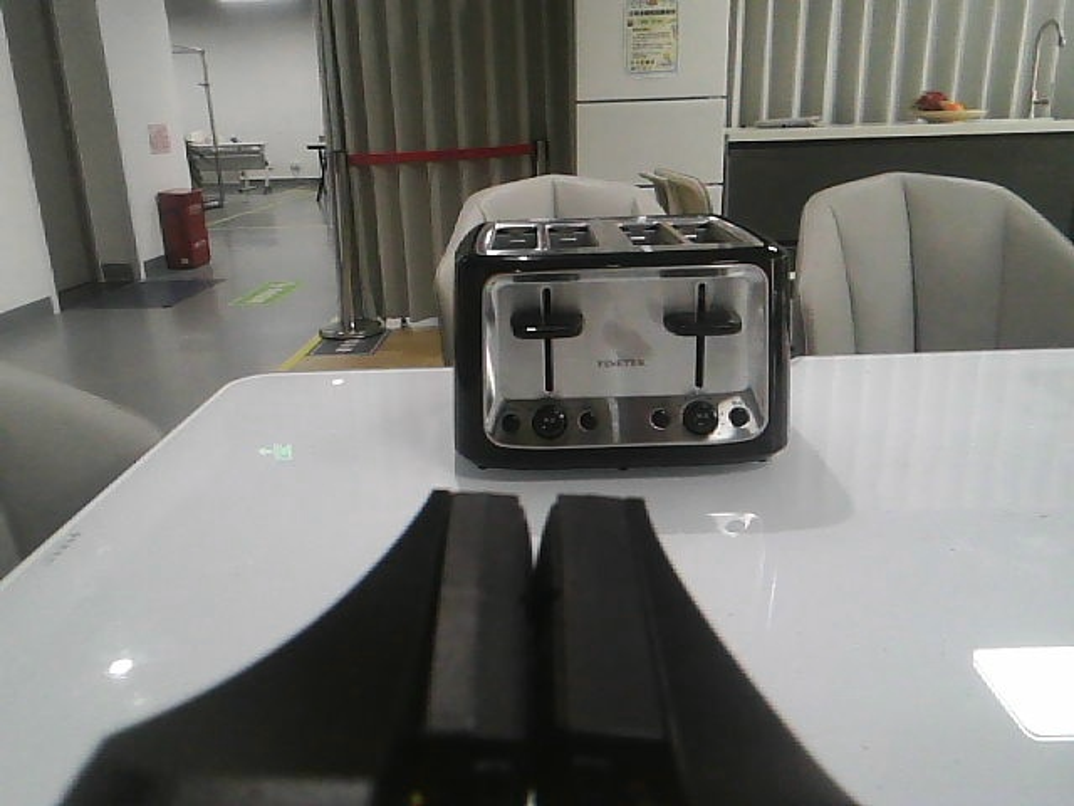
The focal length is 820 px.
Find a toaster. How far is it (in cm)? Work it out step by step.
Position in the image: (625, 343)
Endpoints: (455, 341), (787, 341)
Apparent size = 787 - 455 = 332 px
Physical size ≈ 25.3 cm
Depth = focal length * physical size / apparent size = 820 * 25.3 / 332 = 62.5 cm
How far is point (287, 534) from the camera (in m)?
0.571
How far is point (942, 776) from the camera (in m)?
0.348
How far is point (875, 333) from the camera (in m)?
1.402
